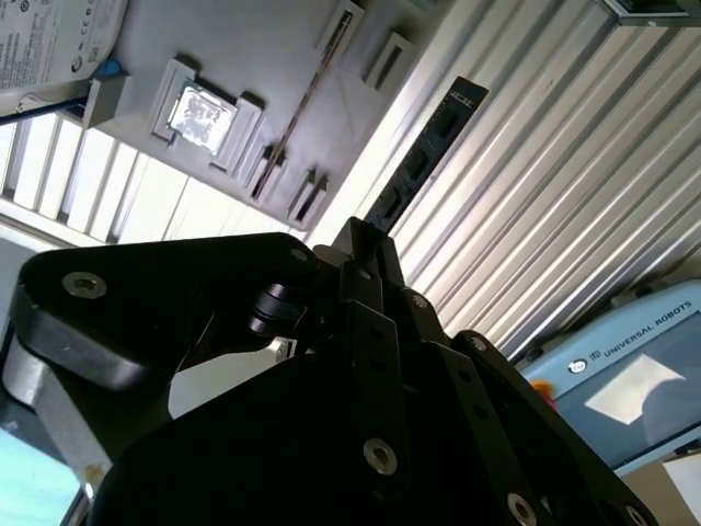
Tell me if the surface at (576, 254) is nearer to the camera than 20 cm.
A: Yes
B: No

B

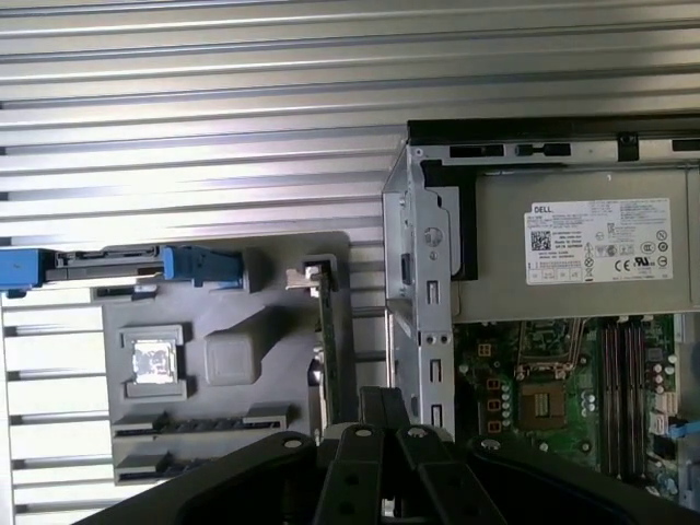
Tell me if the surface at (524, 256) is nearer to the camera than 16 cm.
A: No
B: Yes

A

